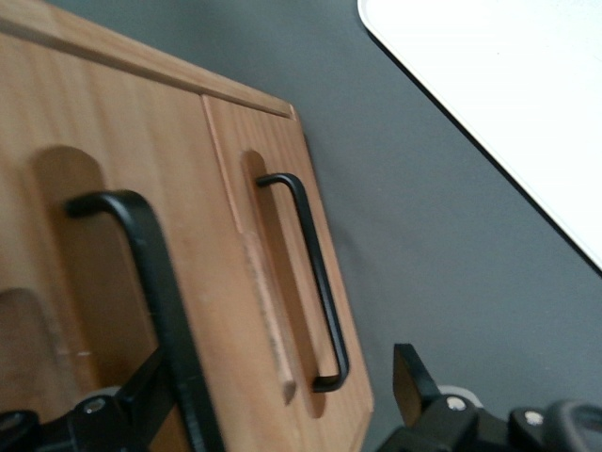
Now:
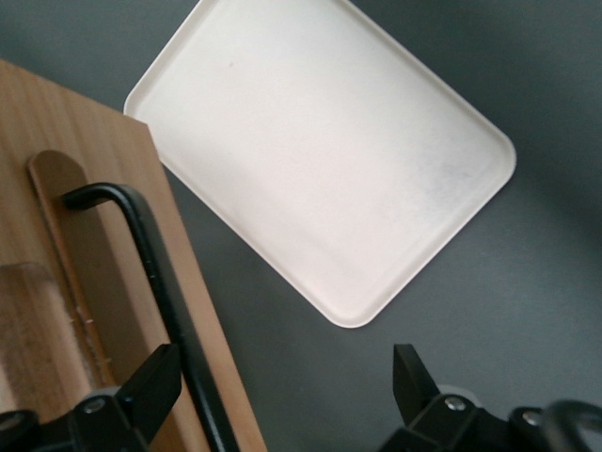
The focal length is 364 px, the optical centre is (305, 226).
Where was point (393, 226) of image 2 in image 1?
out of view
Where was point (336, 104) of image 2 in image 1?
out of view
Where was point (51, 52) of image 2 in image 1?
out of view
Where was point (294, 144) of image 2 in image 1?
out of view
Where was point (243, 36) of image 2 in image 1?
out of view
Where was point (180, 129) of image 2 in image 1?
[431, 17]
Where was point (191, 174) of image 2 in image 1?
[439, 79]
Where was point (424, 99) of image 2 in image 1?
out of view
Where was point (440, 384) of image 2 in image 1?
on the gripper
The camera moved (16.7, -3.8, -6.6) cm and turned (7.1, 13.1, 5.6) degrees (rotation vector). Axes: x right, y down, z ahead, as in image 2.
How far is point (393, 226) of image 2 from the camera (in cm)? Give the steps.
Same point in image 1: out of view, so can't triangulate
Depth by eye ≈ 40.2 cm
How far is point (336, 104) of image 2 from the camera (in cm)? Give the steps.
Same point in image 1: out of view, so can't triangulate
Depth by eye ≈ 40.3 cm
